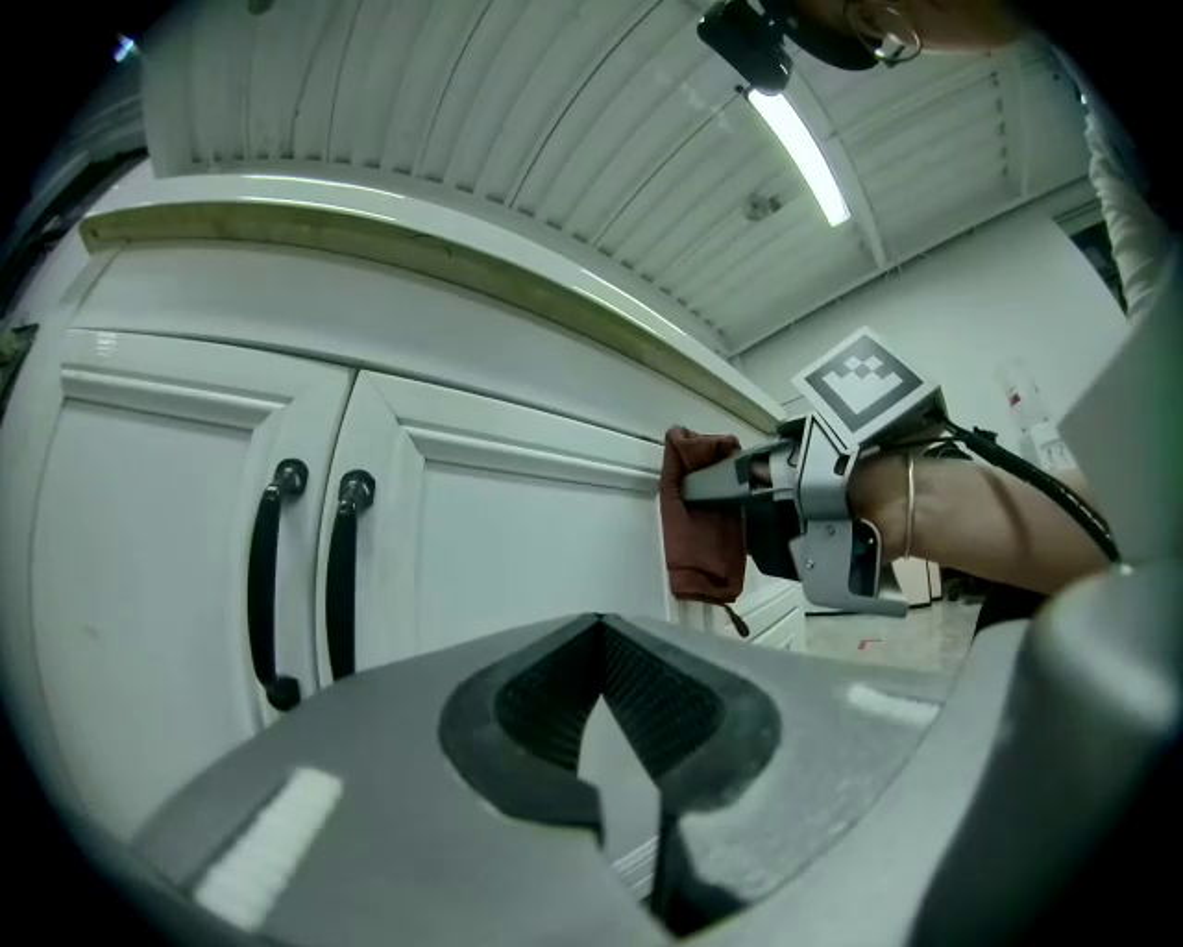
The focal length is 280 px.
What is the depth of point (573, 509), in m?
0.200
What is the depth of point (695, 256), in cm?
192.3
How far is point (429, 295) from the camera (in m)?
0.169
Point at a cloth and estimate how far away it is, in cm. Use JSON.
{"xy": [705, 541], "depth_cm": 20.8}
